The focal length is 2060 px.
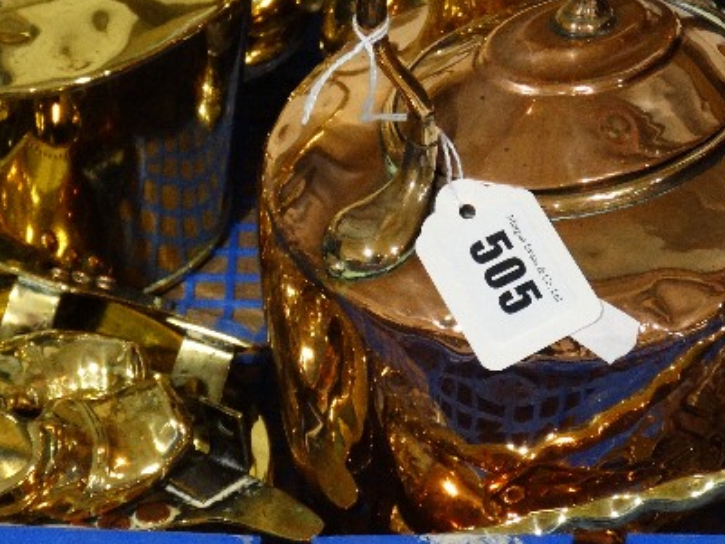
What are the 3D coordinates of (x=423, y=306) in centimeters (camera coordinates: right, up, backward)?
(2, -1, -75)

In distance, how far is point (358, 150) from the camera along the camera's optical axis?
0.80 m

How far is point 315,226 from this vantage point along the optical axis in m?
0.79

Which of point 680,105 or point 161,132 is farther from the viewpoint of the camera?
point 161,132

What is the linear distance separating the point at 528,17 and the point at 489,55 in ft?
0.08

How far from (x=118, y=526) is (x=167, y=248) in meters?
0.19

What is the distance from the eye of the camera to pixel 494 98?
0.78 metres

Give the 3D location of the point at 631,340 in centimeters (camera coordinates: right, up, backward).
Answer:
(10, -2, -74)

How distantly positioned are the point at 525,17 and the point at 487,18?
0.04m

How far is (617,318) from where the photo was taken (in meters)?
0.74

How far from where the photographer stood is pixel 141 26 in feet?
3.07

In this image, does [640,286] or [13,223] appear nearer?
[640,286]

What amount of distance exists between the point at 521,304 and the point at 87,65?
0.27 meters

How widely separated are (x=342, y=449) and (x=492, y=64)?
0.17 metres

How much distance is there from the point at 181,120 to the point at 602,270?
11.9 inches

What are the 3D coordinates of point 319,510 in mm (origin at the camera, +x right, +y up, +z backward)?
(-19, -105, -918)

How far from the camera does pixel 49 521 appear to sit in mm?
887

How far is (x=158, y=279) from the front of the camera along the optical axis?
3.47 feet

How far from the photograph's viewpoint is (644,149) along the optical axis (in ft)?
2.51

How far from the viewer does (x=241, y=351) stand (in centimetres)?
99

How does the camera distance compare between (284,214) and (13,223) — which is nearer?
(284,214)
